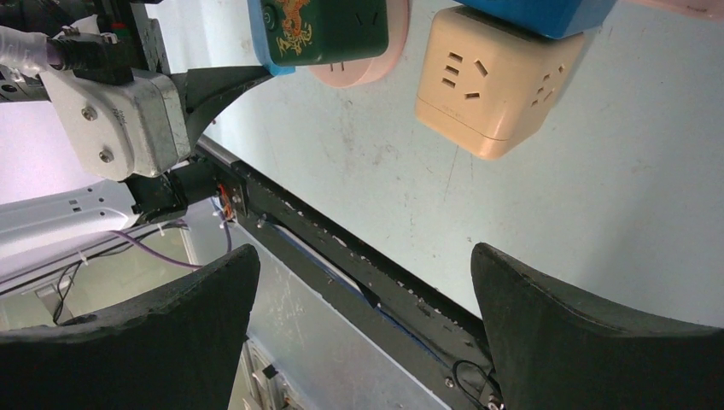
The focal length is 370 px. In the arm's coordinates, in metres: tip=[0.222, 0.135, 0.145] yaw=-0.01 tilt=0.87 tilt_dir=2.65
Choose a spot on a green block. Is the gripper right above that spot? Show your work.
Green block: at (325, 32)
Going straight down, the gripper lands at: (524, 156)
Gap right in the picture: about -0.085 m
Gap up in the picture: about 0.073 m
Picture right, in the arm's axes = (cos(yaw), sin(yaw)) = (cos(-0.01), sin(-0.01)) = (1.000, -0.010)
Picture up, in the arm's axes = (-sin(yaw), cos(yaw)) = (0.010, 1.000)
Move = gap right * picture right + gap up * picture up = -0.085 * (1.000, -0.010) + 0.073 * (0.010, 1.000) = (-0.084, 0.074) m
New position = tip + move = (0.222, 0.135) + (-0.084, 0.074) = (0.138, 0.209) m
Distance to move = sqrt((-0.084)^2 + 0.074^2) = 0.112 m
Lined up (within 0.02 m)? 0.112 >= 0.02, so no
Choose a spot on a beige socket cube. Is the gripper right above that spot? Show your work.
Beige socket cube: at (496, 68)
Going straight down, the gripper lands at: (524, 156)
Gap right in the picture: about 0.007 m (measured parallel to the ground, though from here the point appears left of the landing spot)
Gap up in the picture: about 0.062 m
Picture right, in the arm's axes = (cos(yaw), sin(yaw)) = (cos(-0.01), sin(-0.01)) = (1.000, -0.010)
Picture up, in the arm's axes = (-sin(yaw), cos(yaw)) = (0.010, 1.000)
Move = gap right * picture right + gap up * picture up = 0.007 * (1.000, -0.010) + 0.062 * (0.010, 1.000) = (0.008, 0.062) m
New position = tip + move = (0.222, 0.135) + (0.008, 0.062) = (0.230, 0.197) m
Distance to move = sqrt(0.008^2 + 0.062^2) = 0.063 m
Lined up (within 0.02 m)? 0.063 >= 0.02, so no
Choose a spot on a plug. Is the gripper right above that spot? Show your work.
Plug: at (353, 73)
Going straight down, the gripper lands at: (524, 156)
Gap right in the picture: about -0.124 m
Gap up in the picture: about 0.040 m
Picture right, in the arm's axes = (cos(yaw), sin(yaw)) = (cos(-0.01), sin(-0.01)) = (1.000, -0.010)
Picture up, in the arm's axes = (-sin(yaw), cos(yaw)) = (0.010, 1.000)
Move = gap right * picture right + gap up * picture up = -0.124 * (1.000, -0.010) + 0.040 * (0.010, 1.000) = (-0.124, 0.041) m
New position = tip + move = (0.222, 0.135) + (-0.124, 0.041) = (0.098, 0.176) m
Distance to move = sqrt((-0.124)^2 + 0.041^2) = 0.131 m
Lined up (within 0.02 m)? 0.131 >= 0.02, so no
